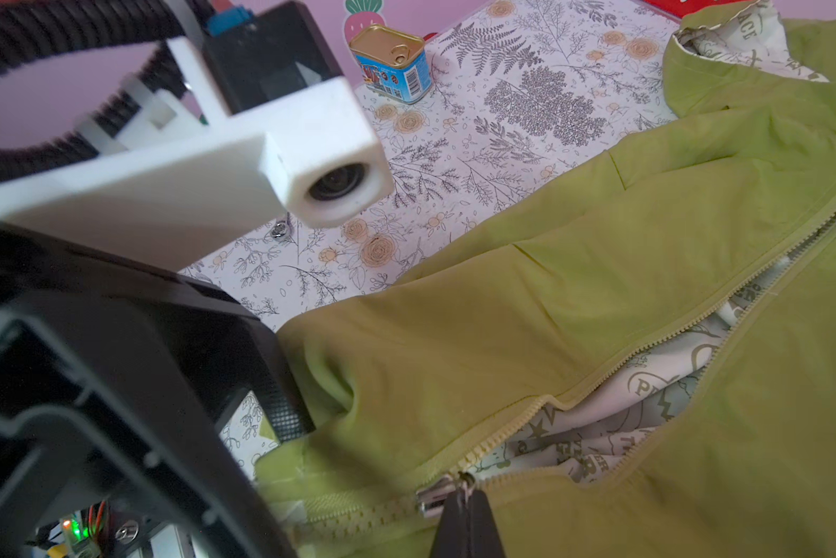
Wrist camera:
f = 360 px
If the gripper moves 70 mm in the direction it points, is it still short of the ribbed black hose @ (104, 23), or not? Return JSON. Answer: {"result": false}
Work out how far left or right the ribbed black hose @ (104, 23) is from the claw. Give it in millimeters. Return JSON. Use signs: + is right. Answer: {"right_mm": -78}
